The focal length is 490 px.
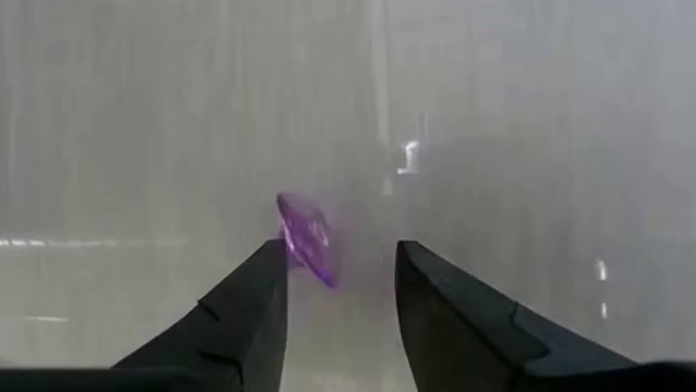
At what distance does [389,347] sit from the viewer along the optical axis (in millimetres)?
111

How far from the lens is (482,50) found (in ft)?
0.353

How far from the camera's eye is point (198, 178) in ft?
0.399

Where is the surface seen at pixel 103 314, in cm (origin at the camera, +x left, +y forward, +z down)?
(6.6, 12.7, 3.2)

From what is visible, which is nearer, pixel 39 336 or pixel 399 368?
pixel 399 368

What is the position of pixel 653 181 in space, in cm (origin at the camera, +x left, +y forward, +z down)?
(-5.9, 10.1, -0.3)

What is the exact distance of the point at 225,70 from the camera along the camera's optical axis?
0.396ft

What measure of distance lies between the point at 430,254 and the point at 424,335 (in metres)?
0.017

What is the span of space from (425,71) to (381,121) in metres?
0.014

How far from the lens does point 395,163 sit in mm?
111

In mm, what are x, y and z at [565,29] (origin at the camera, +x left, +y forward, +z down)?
(-45, 104, -34)

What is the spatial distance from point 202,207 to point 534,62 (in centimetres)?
8.3

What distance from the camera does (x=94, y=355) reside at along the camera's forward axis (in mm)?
128

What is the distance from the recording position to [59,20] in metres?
0.132

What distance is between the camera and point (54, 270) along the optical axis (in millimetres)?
131

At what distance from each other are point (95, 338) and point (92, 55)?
3.06 inches

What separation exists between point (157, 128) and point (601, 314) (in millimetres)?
111

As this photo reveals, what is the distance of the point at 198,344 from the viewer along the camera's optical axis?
0.203ft

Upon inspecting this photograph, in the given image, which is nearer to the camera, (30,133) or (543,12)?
(543,12)

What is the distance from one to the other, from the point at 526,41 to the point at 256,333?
82mm

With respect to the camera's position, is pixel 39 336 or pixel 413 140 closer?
pixel 413 140
